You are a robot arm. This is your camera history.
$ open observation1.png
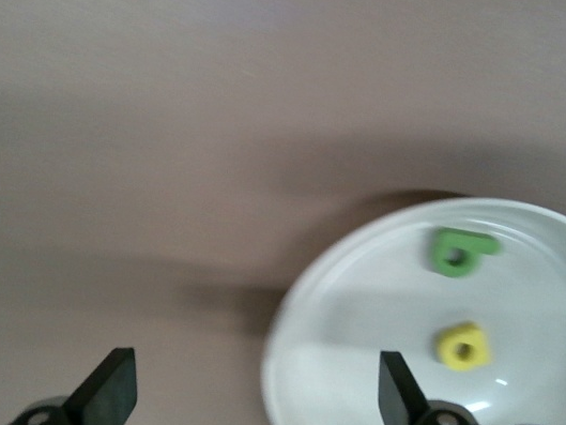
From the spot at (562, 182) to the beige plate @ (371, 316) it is 4.8 inches.
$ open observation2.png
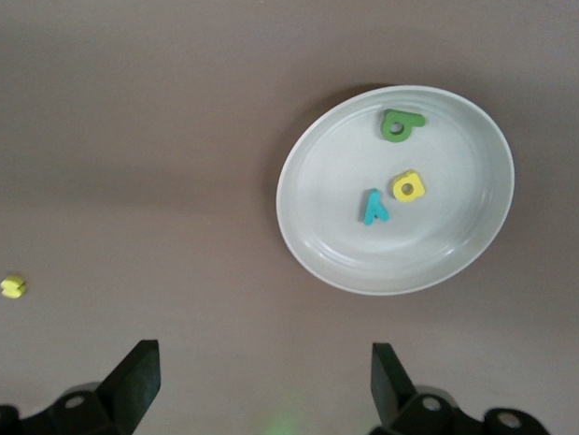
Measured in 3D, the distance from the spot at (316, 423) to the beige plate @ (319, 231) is 13.0 inches.
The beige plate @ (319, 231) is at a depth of 13.6 inches.
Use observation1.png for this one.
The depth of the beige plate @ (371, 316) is 9.1 inches.
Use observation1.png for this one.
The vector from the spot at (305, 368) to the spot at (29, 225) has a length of 6.8 inches.
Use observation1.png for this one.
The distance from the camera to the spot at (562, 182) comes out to 8.2 inches.
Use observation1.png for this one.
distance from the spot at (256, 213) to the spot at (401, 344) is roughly 4.4 inches
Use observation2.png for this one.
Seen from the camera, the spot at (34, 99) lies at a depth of 11.9 inches.
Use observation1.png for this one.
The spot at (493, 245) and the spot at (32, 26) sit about 9.9 inches from each other.
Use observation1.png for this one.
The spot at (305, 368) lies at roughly 9.3 inches from the camera.
